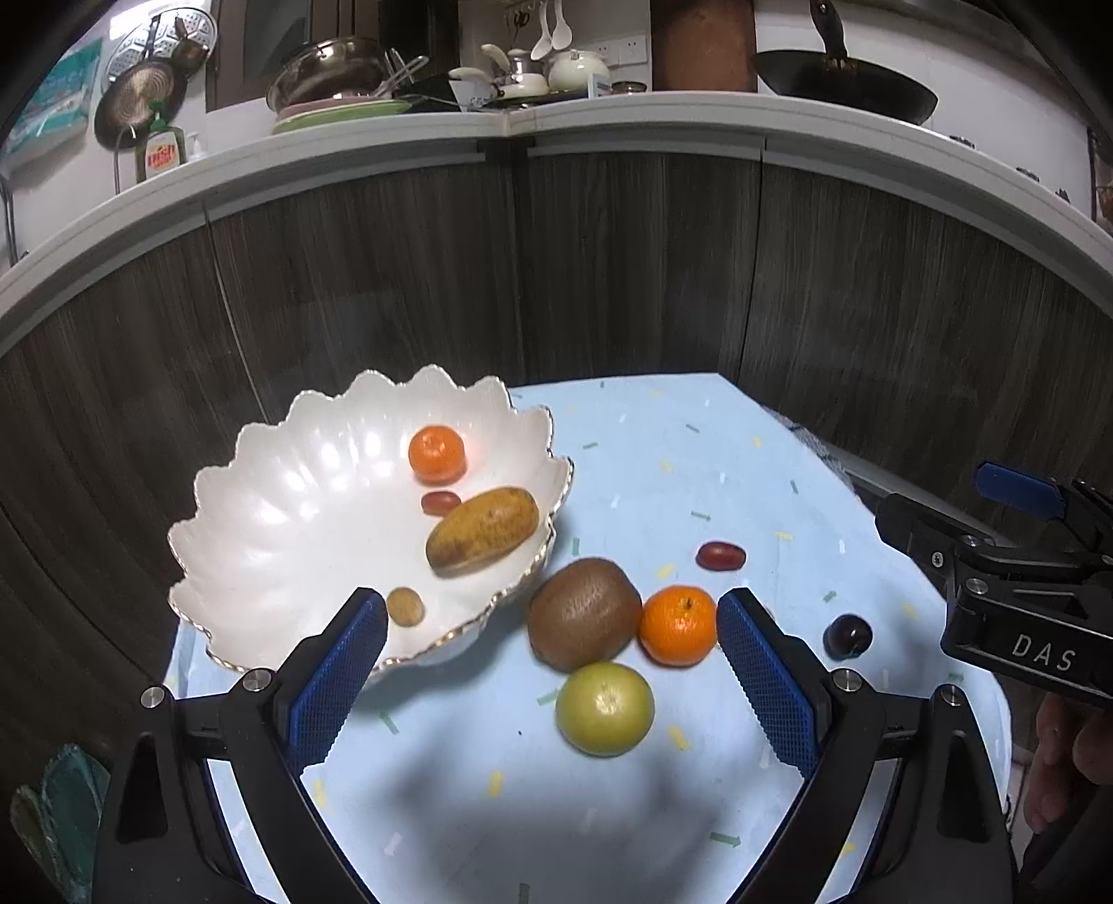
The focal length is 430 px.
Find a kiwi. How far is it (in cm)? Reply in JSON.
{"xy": [585, 613], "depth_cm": 20.5}
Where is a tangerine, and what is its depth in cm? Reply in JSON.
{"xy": [678, 616], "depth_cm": 20.9}
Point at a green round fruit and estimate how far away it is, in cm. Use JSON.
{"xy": [604, 707], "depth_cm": 16.8}
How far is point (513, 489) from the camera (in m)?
0.267
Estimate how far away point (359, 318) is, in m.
0.491
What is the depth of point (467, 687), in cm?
21.5
